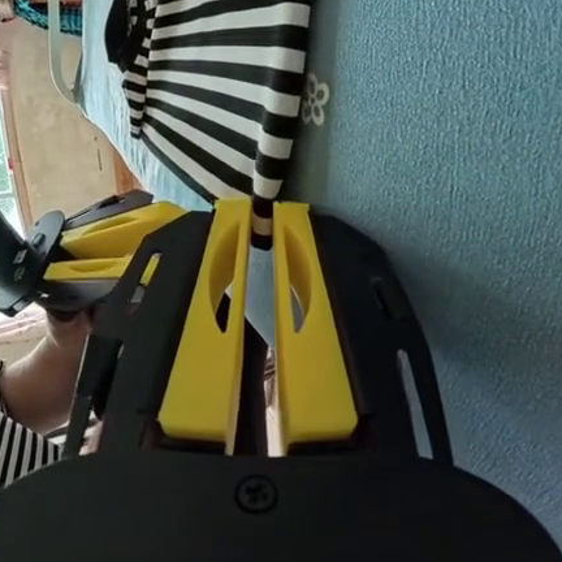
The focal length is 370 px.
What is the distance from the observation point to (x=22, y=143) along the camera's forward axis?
9.432ft

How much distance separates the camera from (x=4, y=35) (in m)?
2.185

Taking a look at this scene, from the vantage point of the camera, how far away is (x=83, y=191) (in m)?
3.484

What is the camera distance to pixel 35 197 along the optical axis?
325.6 cm
